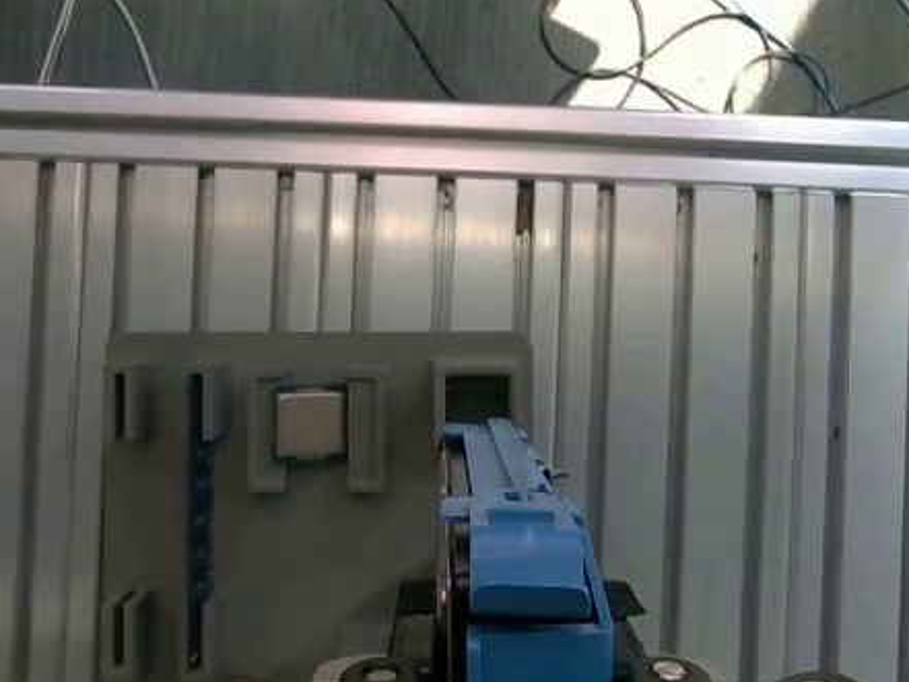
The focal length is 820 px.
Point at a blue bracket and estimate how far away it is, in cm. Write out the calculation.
Position in the image: (541, 623)
Edges: (470, 612), (605, 598)
Span in pixels = sqrt((605 - 470)^2 + (612 - 598)^2) = 136 px
Physical span: about 2.1 cm
Depth = focal length * physical span / span in pixels = 820 * 2.1 / 136 = 12.7 cm
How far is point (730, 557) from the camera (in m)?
0.405
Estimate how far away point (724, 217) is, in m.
0.409
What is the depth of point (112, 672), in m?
0.371
